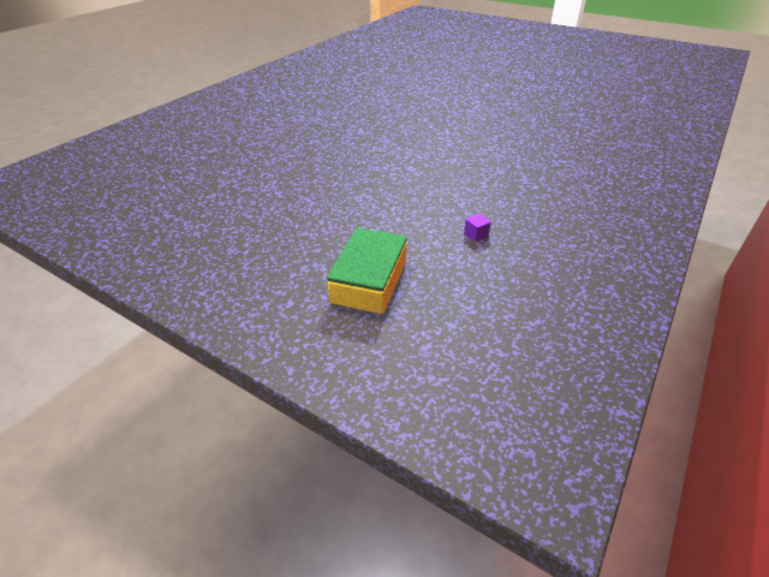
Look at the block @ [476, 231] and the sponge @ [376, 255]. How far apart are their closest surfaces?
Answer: 0.098 metres
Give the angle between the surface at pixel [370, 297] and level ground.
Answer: 89°
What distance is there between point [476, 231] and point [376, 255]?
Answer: 0.149 metres
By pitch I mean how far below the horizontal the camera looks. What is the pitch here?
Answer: 41°
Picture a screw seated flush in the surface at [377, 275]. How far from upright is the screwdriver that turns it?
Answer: 0°
